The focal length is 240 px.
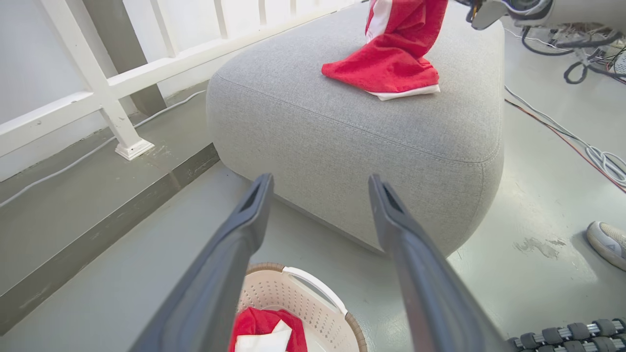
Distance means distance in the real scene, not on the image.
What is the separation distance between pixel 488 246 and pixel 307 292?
1.599ft

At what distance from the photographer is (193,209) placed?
604mm

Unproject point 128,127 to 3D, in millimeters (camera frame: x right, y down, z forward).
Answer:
(-470, -103, 592)

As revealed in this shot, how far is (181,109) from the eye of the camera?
79.3cm

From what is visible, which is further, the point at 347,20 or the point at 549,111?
the point at 549,111

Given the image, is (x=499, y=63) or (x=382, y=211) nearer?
(x=382, y=211)

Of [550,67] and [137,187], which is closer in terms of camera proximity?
[137,187]

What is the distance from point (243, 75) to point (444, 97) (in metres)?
0.338

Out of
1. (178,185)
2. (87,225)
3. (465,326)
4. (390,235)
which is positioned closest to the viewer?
(465,326)

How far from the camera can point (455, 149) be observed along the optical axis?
0.311 metres

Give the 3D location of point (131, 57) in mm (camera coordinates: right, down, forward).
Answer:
(-551, -335, 702)

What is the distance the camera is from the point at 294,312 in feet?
1.436

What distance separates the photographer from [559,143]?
2.921ft

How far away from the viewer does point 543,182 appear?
0.737 m

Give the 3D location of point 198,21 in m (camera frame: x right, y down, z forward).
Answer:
(-0.427, -0.547, 0.869)

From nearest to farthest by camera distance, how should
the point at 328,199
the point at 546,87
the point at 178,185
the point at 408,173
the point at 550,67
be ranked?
the point at 408,173 → the point at 328,199 → the point at 178,185 → the point at 546,87 → the point at 550,67

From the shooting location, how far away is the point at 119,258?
0.504 m

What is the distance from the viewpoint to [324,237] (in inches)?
22.59

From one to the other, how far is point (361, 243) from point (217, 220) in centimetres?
34.8

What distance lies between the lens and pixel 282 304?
1.429 ft

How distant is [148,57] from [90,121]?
26.5 cm

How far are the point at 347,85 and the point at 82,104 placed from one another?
0.560 meters

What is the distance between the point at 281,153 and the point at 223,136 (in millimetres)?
150
